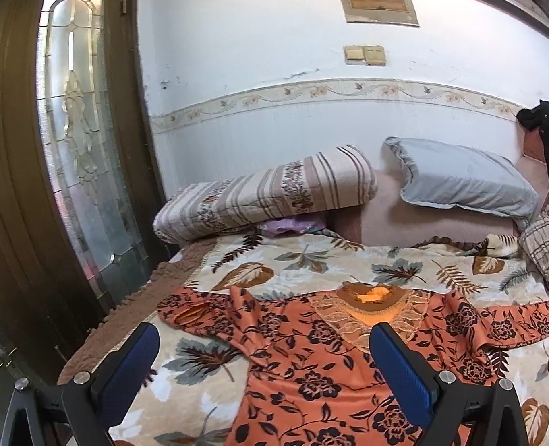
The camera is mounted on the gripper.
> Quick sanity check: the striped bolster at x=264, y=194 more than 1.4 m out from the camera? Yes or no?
no
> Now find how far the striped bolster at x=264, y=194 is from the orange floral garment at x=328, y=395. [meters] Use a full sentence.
The Euclidean distance from the orange floral garment at x=328, y=395 to the striped bolster at x=264, y=194 measures 0.532 m.
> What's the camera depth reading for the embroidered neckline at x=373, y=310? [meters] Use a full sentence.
Measured from the camera, the embroidered neckline at x=373, y=310 is 0.479 m away.
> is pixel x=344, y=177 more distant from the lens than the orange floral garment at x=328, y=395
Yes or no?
yes
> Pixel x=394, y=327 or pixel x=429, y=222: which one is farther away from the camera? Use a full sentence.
Between pixel x=394, y=327 and pixel x=429, y=222, the more distant from the lens is pixel x=429, y=222.
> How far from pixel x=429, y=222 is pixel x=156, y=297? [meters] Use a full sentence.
The direct distance between pixel x=156, y=297 and pixel x=429, y=222 works out to 0.852 m.
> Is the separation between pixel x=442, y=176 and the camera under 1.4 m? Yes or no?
yes
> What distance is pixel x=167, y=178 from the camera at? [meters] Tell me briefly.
Pixel x=167, y=178 has a depth from the camera of 1.205 m.
